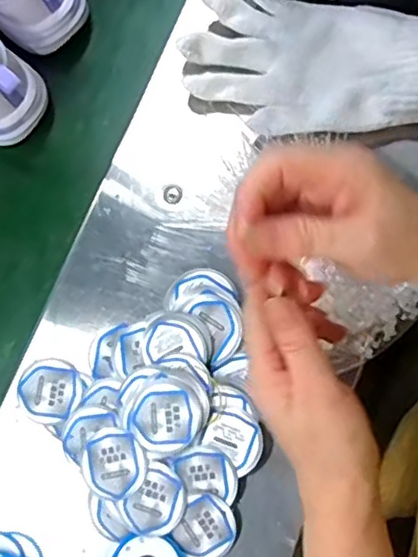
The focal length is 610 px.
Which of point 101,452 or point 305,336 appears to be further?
point 101,452

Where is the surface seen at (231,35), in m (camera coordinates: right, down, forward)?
(0.018, -0.190, 0.481)

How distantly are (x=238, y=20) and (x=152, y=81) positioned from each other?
8.5 centimetres

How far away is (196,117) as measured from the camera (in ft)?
1.62

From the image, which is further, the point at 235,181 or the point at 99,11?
the point at 99,11

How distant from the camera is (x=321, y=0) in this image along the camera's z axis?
485 millimetres

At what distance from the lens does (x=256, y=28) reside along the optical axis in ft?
1.56

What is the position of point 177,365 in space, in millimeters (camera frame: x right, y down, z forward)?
(-22, 61, 430)

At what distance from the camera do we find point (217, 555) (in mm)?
416

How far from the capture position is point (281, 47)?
1.545ft

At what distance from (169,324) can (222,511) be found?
0.434 ft

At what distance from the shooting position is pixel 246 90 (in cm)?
47.2

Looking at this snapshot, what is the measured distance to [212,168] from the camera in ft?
1.56

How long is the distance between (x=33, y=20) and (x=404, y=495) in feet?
1.54

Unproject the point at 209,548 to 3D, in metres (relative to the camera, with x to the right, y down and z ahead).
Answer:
(0.000, 0.183, 0.418)

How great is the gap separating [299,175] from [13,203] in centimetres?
30.2

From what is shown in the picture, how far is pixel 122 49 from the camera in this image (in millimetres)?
538

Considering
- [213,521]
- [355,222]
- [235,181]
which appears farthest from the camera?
[235,181]

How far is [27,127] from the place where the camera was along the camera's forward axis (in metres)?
0.51

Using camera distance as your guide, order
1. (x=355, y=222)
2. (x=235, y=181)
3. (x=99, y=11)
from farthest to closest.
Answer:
(x=99, y=11) → (x=235, y=181) → (x=355, y=222)

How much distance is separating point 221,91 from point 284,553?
33.8 cm

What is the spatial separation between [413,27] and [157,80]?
0.20m

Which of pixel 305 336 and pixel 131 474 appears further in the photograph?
pixel 131 474
